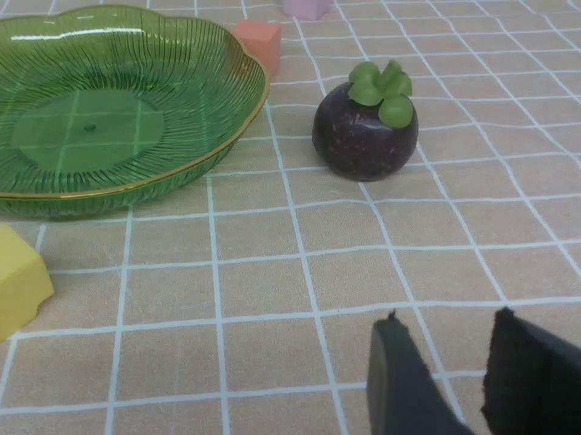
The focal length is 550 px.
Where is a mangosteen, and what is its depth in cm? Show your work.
Position in the image: (364, 128)
Opposite edges: (329, 166), (411, 84)
Span in pixels = √((411 − 329)² + (166 − 84)²) = 116 px
True span ≈ 6.6 cm
Depth = focal length × true span ÷ span in pixels = 550 × 6.6 ÷ 116 = 31.3 cm
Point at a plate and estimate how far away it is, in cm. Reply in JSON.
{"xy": [76, 109], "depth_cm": 40.8}
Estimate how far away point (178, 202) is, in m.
0.333
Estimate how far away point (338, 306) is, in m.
0.274
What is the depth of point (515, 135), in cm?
38.3
